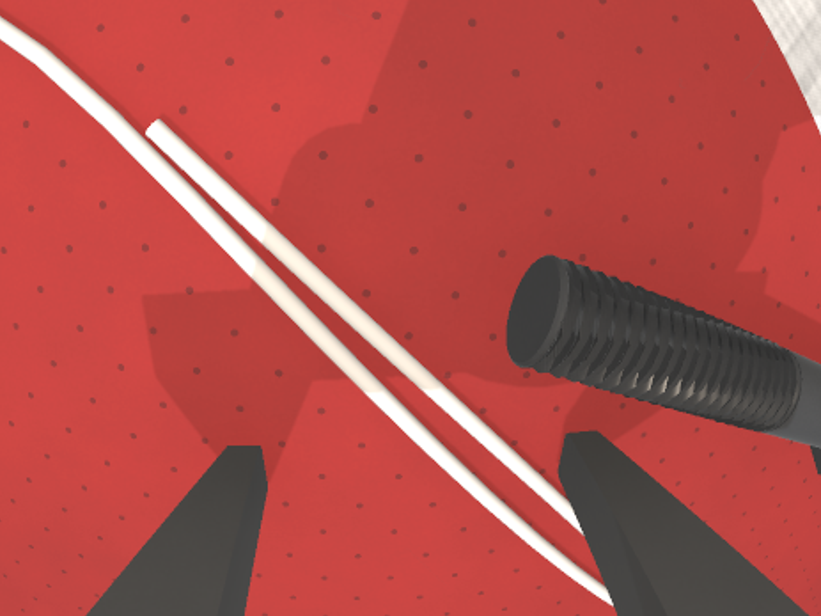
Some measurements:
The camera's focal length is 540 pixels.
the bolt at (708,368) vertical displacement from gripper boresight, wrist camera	up by 3 cm
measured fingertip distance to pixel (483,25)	9 cm
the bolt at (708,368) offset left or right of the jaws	right by 5 cm
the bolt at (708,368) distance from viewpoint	8 cm
